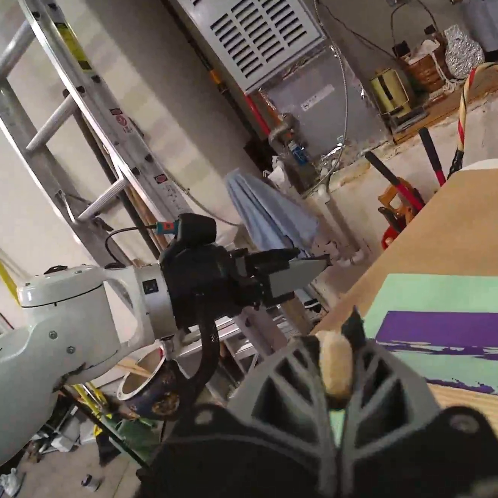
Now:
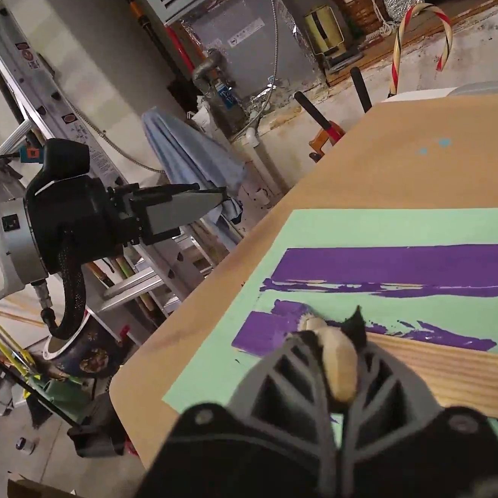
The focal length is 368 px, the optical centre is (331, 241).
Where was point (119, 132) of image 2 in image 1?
[201, 189]
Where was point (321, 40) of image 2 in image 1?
[387, 101]
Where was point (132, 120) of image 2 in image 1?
[213, 179]
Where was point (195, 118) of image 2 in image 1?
[271, 176]
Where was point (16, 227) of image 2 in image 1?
[155, 290]
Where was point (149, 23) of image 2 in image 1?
[228, 89]
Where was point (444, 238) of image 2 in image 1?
out of view
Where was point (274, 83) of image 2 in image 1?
[343, 142]
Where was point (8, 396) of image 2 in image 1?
[76, 433]
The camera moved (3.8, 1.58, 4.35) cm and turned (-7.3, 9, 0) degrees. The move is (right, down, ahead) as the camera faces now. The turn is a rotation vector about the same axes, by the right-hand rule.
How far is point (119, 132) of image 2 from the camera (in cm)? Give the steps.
Match in image 1: (201, 189)
Lens distortion: too large to triangulate
Estimated depth ≈ 130.6 cm
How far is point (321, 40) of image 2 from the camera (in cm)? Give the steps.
Match in image 1: (387, 101)
Lens distortion: small
With the camera's turn undone = (387, 101) rotated by (7.3, -9, 0) degrees = (330, 46)
Parallax in x = 330 − 321 = 9 px, too small to triangulate
Estimated depth ≈ 141.2 cm
